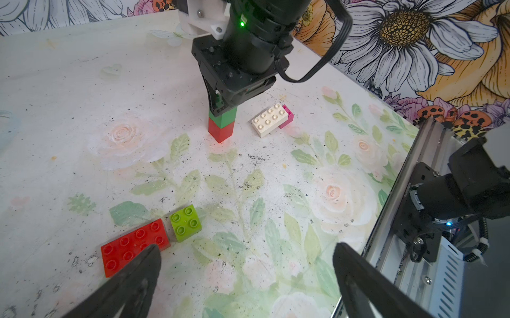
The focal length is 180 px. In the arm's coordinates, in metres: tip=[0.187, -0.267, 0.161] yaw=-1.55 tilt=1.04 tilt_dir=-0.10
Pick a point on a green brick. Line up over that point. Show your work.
Green brick: pixel (186, 225)
Where the gripper would land: (225, 265)
Offset right in the image ≈ -0.051 m
Offset up in the image ≈ 0.039 m
Image right, in the arm's axes = (cos(yaw), sin(yaw)) = (cos(-1.55), sin(-1.55)) = (0.021, -1.000)
Image up, in the arm's axes = (-sin(yaw), cos(yaw)) = (1.000, 0.021)
Move = offset right * image right + offset up * image up = -0.051 * (0.021, -1.000) + 0.039 * (1.000, 0.021) = (0.038, 0.052) m
New position = tip + move = (0.187, -0.267) + (0.038, 0.052) = (0.225, -0.215) m
Distance to move = sqrt(0.038^2 + 0.052^2) = 0.064 m
Lined up already (within 0.02 m)? 0.064 >= 0.02, so no
